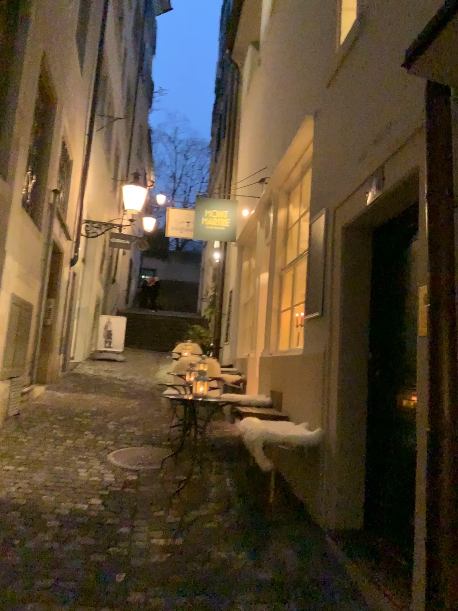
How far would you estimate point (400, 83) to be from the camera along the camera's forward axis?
8.07 feet

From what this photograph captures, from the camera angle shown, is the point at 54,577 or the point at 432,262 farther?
the point at 54,577

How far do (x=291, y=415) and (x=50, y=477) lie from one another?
1886 millimetres

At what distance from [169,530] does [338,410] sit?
129cm

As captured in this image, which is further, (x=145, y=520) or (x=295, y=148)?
(x=295, y=148)

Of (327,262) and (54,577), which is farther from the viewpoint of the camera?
(327,262)

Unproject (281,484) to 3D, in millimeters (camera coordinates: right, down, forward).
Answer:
(388, 1348, 3678)

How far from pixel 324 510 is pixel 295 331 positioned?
135 centimetres

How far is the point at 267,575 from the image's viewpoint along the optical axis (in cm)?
264

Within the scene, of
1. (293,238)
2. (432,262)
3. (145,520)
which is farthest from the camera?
(293,238)

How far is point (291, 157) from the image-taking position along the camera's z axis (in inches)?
180

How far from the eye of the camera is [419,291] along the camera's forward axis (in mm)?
2018

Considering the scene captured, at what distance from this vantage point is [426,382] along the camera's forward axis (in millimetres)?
1962

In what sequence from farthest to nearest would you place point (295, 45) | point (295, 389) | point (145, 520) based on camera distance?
point (295, 45) → point (295, 389) → point (145, 520)

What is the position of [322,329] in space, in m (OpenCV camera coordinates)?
(0.64, 0.21, 3.42)

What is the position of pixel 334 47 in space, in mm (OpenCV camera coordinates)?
(758, -1796, 3623)

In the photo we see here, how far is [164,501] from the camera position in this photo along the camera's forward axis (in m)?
3.63

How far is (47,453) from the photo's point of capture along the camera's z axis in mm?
4367

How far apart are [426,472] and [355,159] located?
6.19 feet

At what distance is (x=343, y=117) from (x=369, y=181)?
0.80m

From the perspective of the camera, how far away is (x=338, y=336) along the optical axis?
3.22 meters

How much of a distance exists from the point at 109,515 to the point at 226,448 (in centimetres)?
161

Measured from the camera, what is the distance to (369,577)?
2.49 m
